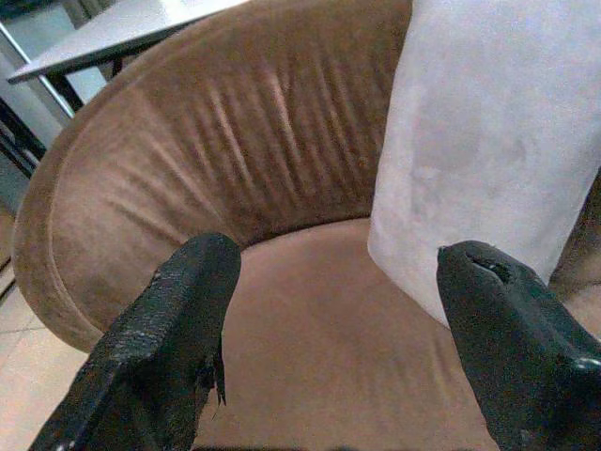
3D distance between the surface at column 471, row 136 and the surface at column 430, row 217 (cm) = 9.6
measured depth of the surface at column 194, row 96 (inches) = 24.5
